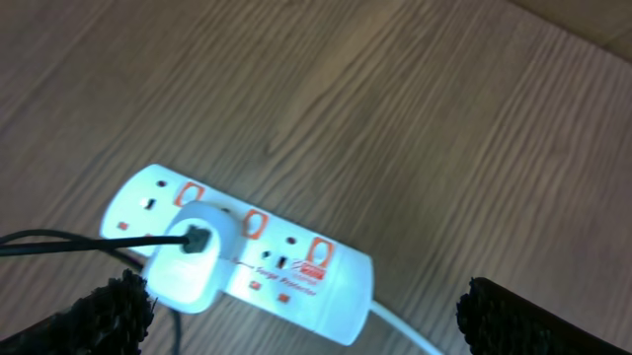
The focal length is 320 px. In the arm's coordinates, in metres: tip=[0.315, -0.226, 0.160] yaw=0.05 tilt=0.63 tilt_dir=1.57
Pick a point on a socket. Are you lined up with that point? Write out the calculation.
Socket: at (301, 272)
Spot straight below the gripper: (305, 262)
Error right in the picture ~ -0.002 m
Error up in the picture ~ -0.007 m
Picture right, in the arm's axes = (cos(yaw), sin(yaw)) = (cos(0.05), sin(0.05)) = (0.999, 0.050)
Picture up, in the arm's axes = (-sin(yaw), cos(yaw)) = (-0.050, 0.999)
Move = error right * picture right + error up * picture up = -0.002 * (0.999, 0.050) + (-0.007) * (-0.050, 0.999) = (-0.002, -0.007) m
Target = tip + move = (0.315, -0.226) + (-0.002, -0.007) = (0.313, -0.233) m
Length of the move = sqrt((-0.002)**2 + (-0.007)**2) = 0.007 m
Lined up (within 0.02 m)? 0.007 < 0.02, so yes
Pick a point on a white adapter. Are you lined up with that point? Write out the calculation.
White adapter: at (193, 258)
Spot straight below the gripper: (305, 262)
Error right in the picture ~ -0.071 m
Error up in the picture ~ 0.004 m
Picture right, in the arm's axes = (cos(yaw), sin(yaw)) = (cos(0.05), sin(0.05)) = (0.999, 0.050)
Picture up, in the arm's axes = (-sin(yaw), cos(yaw)) = (-0.050, 0.999)
Move = error right * picture right + error up * picture up = -0.071 * (0.999, 0.050) + 0.004 * (-0.050, 0.999) = (-0.071, 0.000) m
Target = tip + move = (0.315, -0.226) + (-0.071, 0.000) = (0.244, -0.226) m
Length of the move = sqrt((-0.071)**2 + 0.000**2) = 0.071 m
Lined up (within 0.02 m)? 0.071 >= 0.02, so no
